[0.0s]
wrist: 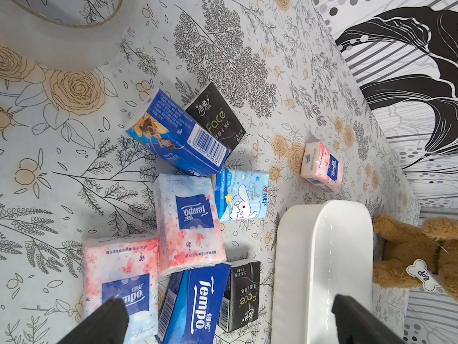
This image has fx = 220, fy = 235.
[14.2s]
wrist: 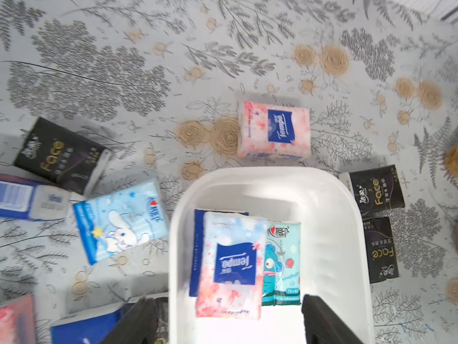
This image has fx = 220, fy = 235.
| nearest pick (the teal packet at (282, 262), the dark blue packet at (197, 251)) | The dark blue packet |
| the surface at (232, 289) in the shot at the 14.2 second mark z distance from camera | 16.7cm |
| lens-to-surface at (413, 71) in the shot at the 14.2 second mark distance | 31.9cm |
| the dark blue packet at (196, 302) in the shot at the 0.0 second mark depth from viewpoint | 19.7cm |
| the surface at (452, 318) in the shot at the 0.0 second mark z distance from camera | 62.0cm |
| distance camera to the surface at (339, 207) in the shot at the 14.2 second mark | 20.8cm |
